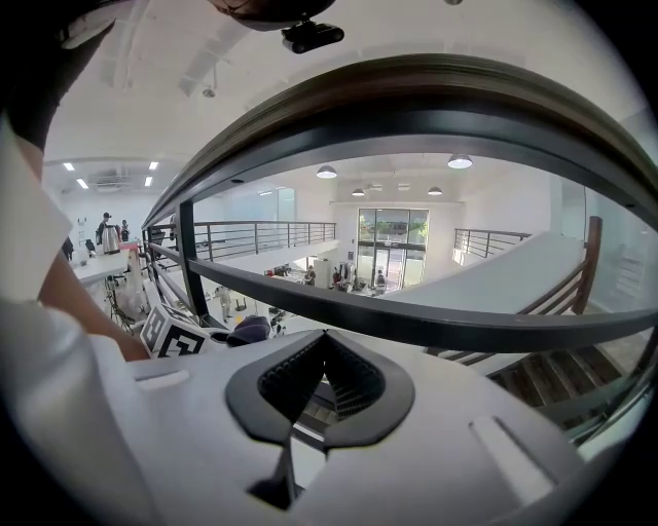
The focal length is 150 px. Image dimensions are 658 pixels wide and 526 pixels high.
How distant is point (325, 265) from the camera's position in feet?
24.972

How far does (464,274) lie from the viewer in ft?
3.522

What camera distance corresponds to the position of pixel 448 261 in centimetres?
543.4

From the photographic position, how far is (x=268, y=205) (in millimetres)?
4827

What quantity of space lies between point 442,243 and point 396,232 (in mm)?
1954

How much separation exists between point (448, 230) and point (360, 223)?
12.124 feet

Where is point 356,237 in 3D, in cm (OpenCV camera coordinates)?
(130.7, -106.4, 693.4)

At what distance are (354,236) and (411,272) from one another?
3021 mm

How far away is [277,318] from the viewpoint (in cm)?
407.7

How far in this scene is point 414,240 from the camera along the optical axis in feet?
19.855

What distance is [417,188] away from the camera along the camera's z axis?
5141mm

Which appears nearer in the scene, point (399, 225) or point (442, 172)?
point (442, 172)

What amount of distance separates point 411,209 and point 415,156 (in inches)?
90.83

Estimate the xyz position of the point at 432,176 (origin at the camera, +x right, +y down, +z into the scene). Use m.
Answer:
(3.902, -3.170, 4.777)

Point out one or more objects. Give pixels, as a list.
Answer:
- cloth (251,329)
- thinner metal bar (411,325)

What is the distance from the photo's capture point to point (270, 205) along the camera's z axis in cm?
480.8

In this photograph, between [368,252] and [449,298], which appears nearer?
[449,298]
